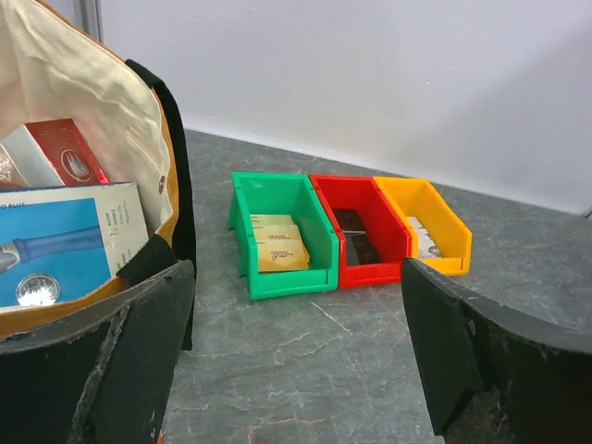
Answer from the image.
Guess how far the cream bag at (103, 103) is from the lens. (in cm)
Roughly 30.7 cm.
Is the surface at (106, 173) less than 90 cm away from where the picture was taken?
Yes.
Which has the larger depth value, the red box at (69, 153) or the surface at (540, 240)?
The surface at (540, 240).
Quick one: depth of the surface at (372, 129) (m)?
Roughly 0.761 m.
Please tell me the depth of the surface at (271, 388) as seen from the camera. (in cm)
Roughly 39.6 cm.
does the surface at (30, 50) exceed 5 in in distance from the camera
Yes.
